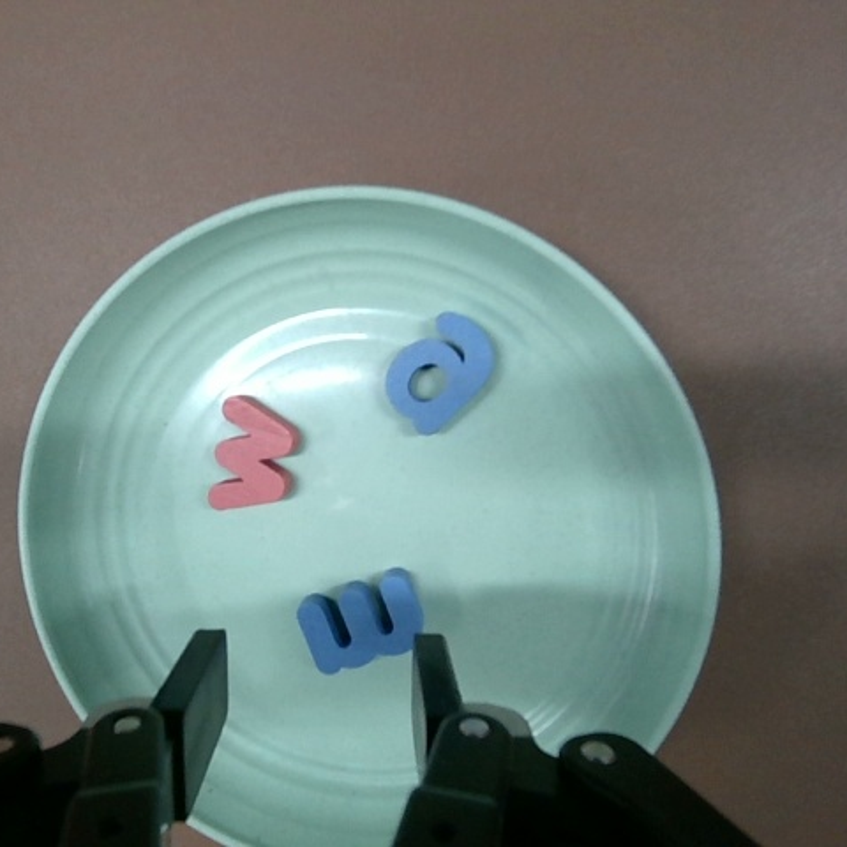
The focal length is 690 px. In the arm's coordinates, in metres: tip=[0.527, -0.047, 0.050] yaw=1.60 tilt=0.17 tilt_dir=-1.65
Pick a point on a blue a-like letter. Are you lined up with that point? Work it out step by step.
Blue a-like letter: at (443, 374)
Where the gripper would land: (352, 621)
Offset right in the image ~ 0.029 m
Offset up in the image ~ 0.075 m
Image right, in the arm's axes = (cos(yaw), sin(yaw)) = (cos(1.60), sin(1.60)) = (-0.029, 1.000)
Image up, in the arm's axes = (-sin(yaw), cos(yaw)) = (-1.000, -0.029)
Move = offset right * image right + offset up * image up = 0.029 * (-0.029, 1.000) + 0.075 * (-1.000, -0.029) = (-0.076, 0.027) m
Goal = tip + move = (0.527, -0.047) + (-0.076, 0.027) = (0.451, -0.020) m
Distance to move = sqrt((-0.076)**2 + 0.027**2) = 0.081 m
Lined up (within 0.02 m)? 0.081 >= 0.02, so no
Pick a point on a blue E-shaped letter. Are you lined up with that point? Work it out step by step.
Blue E-shaped letter: at (359, 618)
Where the gripper would land: (352, 621)
Offset right in the image ~ 0.002 m
Offset up in the image ~ 0.001 m
Image right, in the arm's axes = (cos(yaw), sin(yaw)) = (cos(1.60), sin(1.60)) = (-0.029, 1.000)
Image up, in the arm's axes = (-sin(yaw), cos(yaw)) = (-1.000, -0.029)
Move = offset right * image right + offset up * image up = 0.002 * (-0.029, 1.000) + 0.001 * (-1.000, -0.029) = (-0.001, 0.002) m
Goal = tip + move = (0.527, -0.047) + (-0.001, 0.002) = (0.526, -0.045) m
Distance to move = sqrt((-0.001)**2 + 0.002**2) = 0.002 m
Lined up (within 0.02 m)? 0.002 < 0.02, so yes
